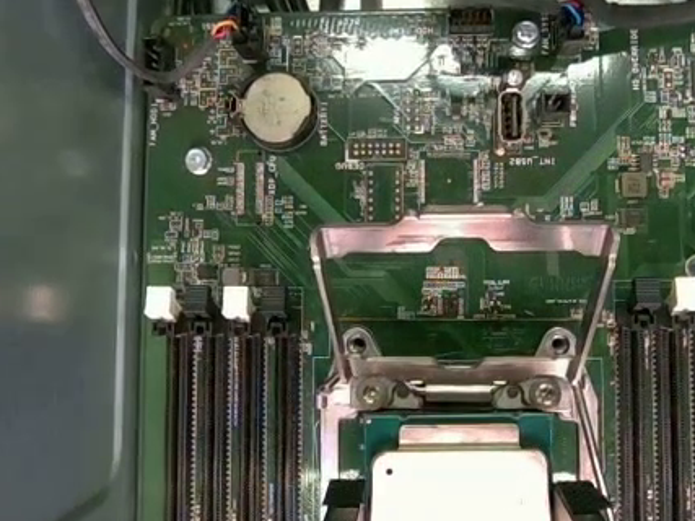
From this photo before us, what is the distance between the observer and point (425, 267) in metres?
0.180

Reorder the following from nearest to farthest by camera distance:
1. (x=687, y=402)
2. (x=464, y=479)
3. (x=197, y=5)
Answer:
(x=464, y=479), (x=687, y=402), (x=197, y=5)

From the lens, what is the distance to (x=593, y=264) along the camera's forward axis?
0.573 ft

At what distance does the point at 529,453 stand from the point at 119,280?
0.389 feet

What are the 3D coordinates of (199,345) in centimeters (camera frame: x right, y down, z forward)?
(-4.1, 2.4, 18.5)

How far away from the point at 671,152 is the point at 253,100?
11.9cm

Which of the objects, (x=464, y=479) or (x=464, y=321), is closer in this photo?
(x=464, y=479)

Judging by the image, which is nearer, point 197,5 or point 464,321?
point 464,321

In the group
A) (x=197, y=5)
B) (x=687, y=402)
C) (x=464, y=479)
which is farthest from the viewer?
(x=197, y=5)

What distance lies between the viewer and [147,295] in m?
0.191

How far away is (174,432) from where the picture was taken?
0.187 metres

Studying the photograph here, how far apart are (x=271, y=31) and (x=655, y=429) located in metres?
0.155

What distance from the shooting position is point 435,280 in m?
0.180

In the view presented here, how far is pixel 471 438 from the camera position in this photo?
151 millimetres

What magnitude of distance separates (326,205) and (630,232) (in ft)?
0.282

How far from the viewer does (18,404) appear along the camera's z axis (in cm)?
14.4

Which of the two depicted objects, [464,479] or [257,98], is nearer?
[464,479]

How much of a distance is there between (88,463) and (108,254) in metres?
0.053

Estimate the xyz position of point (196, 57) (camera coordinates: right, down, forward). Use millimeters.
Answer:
(-40, -54, 173)

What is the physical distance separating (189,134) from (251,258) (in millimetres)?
41

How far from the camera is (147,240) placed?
192mm

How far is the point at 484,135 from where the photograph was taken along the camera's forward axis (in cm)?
17.9

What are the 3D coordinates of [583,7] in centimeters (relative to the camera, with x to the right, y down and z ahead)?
(6.1, -6.6, 15.9)
